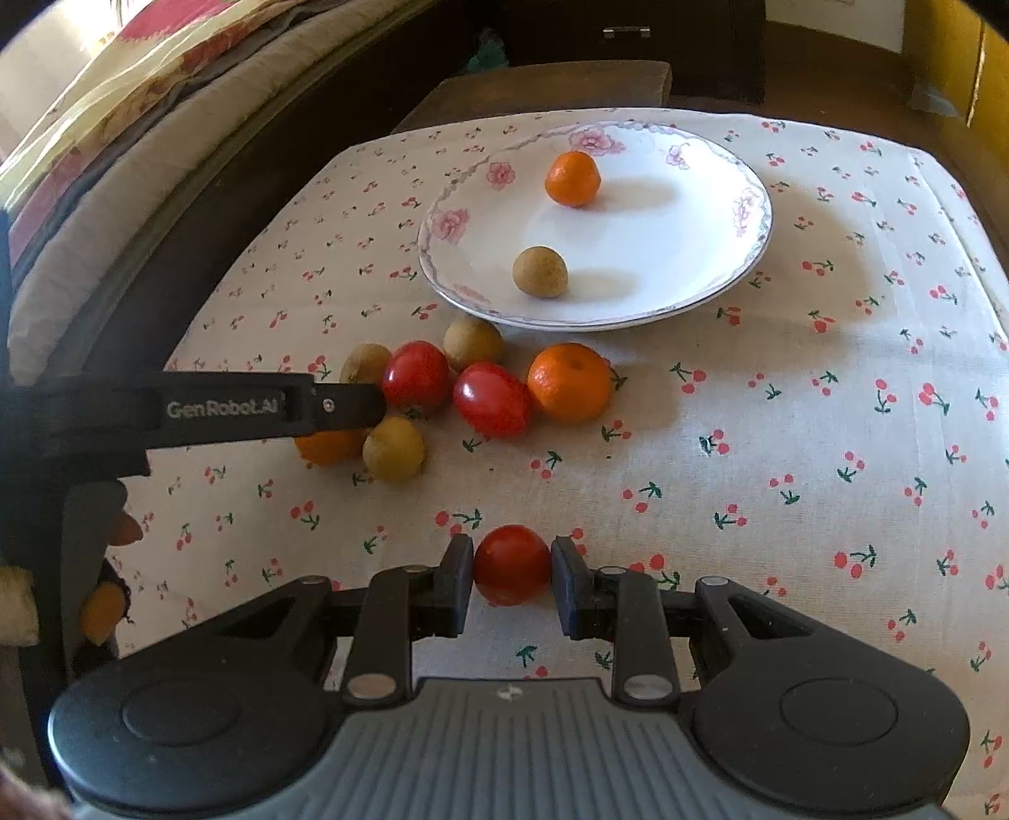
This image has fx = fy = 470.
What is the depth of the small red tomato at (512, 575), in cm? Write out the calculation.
True size ≈ 2.4 cm
Edges: (512, 525), (512, 605)
Size in the image = 605 - 525 = 80 px
Depth = focal length · true size / size in the image = 470 · 2.4 / 80 = 14.1 cm
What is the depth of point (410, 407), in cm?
20.6
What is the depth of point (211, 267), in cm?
35.1
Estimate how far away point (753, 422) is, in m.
0.17
